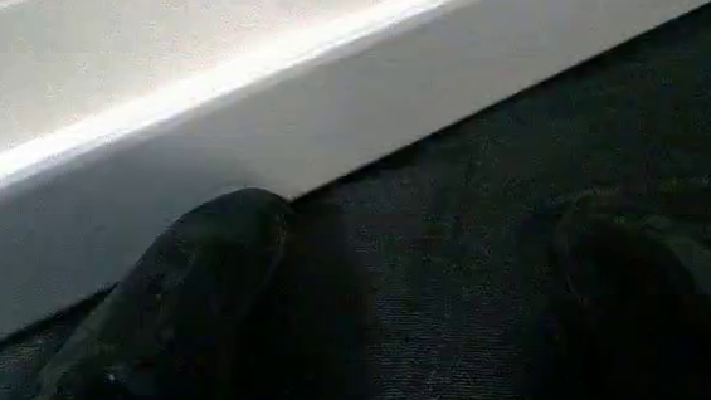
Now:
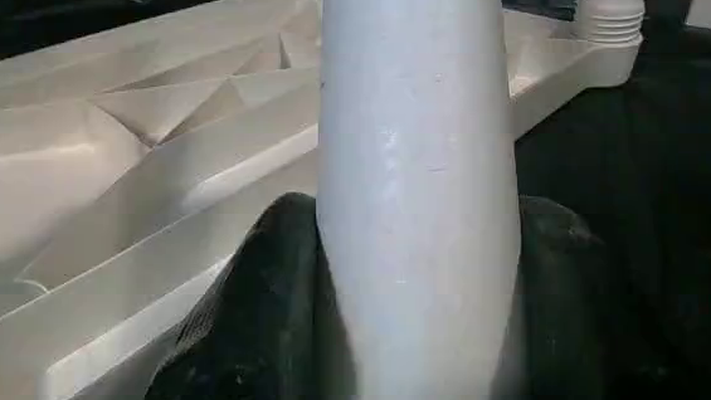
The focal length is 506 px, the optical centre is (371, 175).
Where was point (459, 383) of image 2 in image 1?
out of view
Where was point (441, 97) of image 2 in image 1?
out of view
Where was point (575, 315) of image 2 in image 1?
on the gripper
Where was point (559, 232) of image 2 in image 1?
on the gripper
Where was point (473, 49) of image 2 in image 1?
out of view
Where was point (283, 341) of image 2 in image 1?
on the gripper
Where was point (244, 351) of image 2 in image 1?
on the gripper
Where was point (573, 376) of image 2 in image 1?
on the gripper
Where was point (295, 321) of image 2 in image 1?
on the gripper
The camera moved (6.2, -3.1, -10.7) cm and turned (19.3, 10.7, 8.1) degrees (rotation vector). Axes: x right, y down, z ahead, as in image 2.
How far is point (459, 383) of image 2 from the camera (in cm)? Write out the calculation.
Same point in image 1: out of view, so can't triangulate
Depth by eye: about 7.9 cm
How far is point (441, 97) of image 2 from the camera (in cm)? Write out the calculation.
Same point in image 1: out of view, so can't triangulate
Depth by eye: about 9.0 cm
